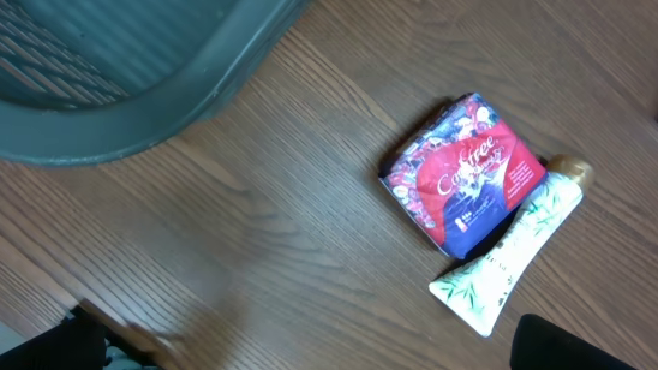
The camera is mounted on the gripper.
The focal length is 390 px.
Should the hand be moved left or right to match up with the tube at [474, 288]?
right
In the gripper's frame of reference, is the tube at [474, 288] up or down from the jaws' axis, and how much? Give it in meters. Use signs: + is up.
-0.189
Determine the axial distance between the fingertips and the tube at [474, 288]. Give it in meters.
0.249
